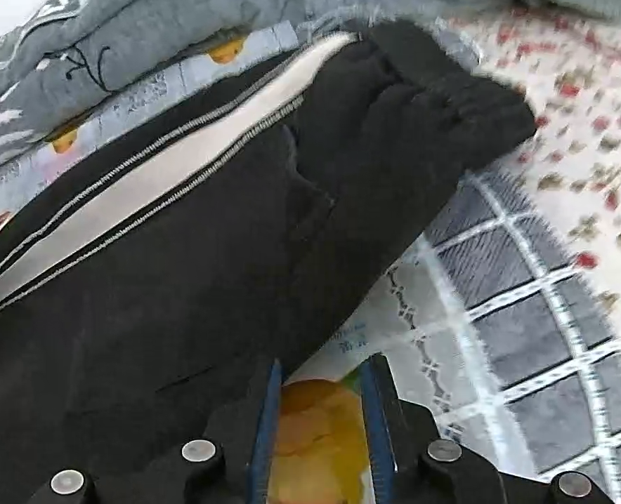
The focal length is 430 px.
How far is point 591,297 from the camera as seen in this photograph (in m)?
0.153

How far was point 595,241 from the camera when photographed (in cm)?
16.6

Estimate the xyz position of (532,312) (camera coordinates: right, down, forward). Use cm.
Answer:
(9.0, 2.5, 15.9)

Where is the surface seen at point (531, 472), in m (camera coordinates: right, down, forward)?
(0.081, 0.082, 0.131)

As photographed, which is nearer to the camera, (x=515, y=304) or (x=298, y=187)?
(x=515, y=304)

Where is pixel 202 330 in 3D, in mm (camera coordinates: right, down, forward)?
(-46, 34, 181)

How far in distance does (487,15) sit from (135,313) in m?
0.439

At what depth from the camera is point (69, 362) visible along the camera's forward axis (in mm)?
187

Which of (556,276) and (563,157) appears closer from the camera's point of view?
(556,276)

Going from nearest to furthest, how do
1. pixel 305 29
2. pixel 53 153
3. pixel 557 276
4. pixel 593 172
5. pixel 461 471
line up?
pixel 461 471, pixel 557 276, pixel 593 172, pixel 305 29, pixel 53 153

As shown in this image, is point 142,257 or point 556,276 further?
point 142,257

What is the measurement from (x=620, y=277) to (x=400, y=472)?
0.474 ft

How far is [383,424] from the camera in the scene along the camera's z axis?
0.090 metres

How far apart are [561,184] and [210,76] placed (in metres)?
0.398

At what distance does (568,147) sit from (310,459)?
210 millimetres

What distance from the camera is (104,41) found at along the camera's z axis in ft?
1.415

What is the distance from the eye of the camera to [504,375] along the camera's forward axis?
0.492 ft

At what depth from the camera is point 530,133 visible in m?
0.199

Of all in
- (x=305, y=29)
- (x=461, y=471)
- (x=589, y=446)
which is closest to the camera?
(x=461, y=471)

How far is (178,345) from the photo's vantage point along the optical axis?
0.180m

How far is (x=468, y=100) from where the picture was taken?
0.674ft

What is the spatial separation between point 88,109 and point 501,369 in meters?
0.559

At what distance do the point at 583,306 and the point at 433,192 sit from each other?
82 millimetres
